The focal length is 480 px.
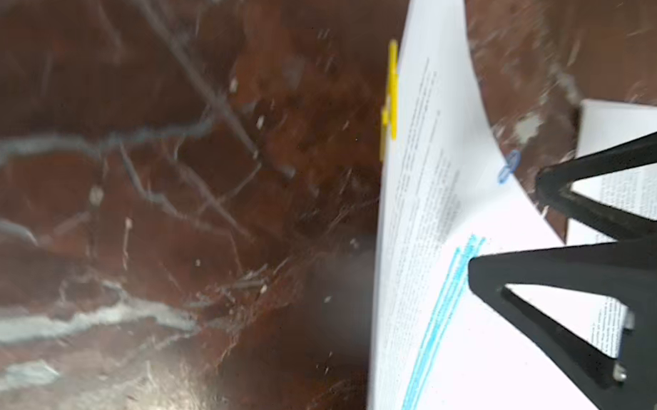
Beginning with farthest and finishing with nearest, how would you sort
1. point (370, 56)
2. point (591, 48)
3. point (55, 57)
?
point (591, 48)
point (370, 56)
point (55, 57)

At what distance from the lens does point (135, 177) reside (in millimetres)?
170

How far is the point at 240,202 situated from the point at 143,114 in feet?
0.144

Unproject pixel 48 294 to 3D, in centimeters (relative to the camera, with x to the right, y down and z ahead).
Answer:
(-8.9, 2.7, 16.3)

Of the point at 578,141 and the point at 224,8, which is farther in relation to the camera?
the point at 578,141

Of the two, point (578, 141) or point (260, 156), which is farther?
point (578, 141)

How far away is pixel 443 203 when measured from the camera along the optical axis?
22.5 centimetres

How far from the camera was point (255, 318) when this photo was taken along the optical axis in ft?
0.648

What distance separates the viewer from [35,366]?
0.164 meters

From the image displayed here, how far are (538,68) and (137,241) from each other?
0.213 m

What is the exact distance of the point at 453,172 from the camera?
227 mm

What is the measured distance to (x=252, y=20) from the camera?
0.592 feet

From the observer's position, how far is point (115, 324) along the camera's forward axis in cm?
17.3

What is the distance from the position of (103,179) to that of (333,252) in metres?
0.092

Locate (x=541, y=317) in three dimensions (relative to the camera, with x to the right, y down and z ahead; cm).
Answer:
(8.2, 4.0, 17.5)

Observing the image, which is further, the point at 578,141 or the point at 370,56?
the point at 578,141

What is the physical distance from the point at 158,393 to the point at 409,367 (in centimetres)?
11.5

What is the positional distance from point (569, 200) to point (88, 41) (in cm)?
21.7

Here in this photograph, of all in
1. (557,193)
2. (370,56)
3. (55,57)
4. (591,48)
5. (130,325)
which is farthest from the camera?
(591,48)

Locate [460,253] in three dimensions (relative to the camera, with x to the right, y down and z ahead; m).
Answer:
(0.069, 0.024, 0.241)

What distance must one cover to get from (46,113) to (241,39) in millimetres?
66

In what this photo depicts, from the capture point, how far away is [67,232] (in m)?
0.163

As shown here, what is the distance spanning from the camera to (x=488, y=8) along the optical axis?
23.2 centimetres
